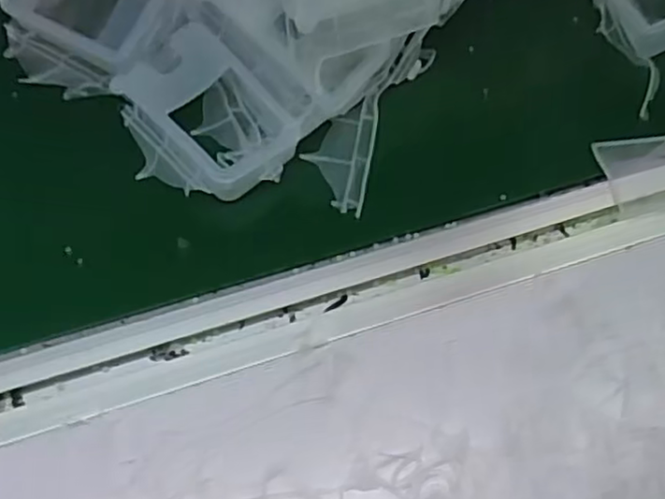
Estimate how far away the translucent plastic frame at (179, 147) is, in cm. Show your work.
Edge pixels: (136, 63), (251, 188)
Physical size ≈ 9.1 cm
Size in pixels = sqrt((251 - 136)^2 + (188 - 63)^2) = 170 px
Focal length ≈ 660 px
Depth = focal length * physical size / size in pixels = 660 * 9.1 / 170 = 35.3 cm
